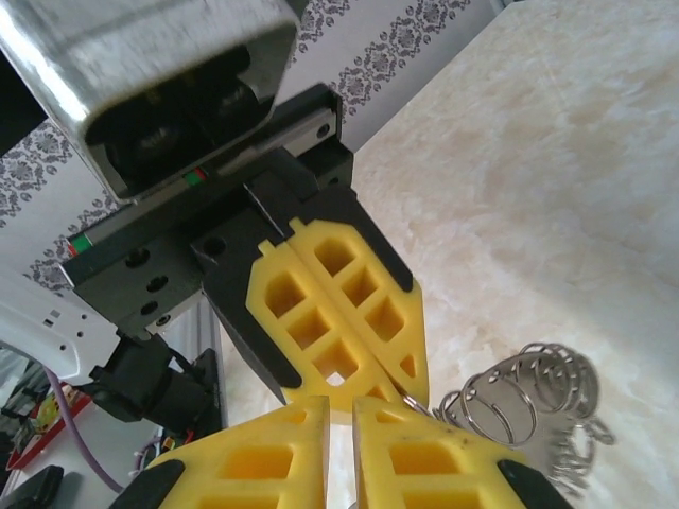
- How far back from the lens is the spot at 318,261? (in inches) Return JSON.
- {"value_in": 4.6}
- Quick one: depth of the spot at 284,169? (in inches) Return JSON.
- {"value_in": 4.9}
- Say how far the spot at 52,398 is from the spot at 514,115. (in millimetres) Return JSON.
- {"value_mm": 1040}
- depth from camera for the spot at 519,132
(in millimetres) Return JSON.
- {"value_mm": 462}
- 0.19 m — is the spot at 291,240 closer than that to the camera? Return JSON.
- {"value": true}
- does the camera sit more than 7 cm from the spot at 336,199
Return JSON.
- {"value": true}
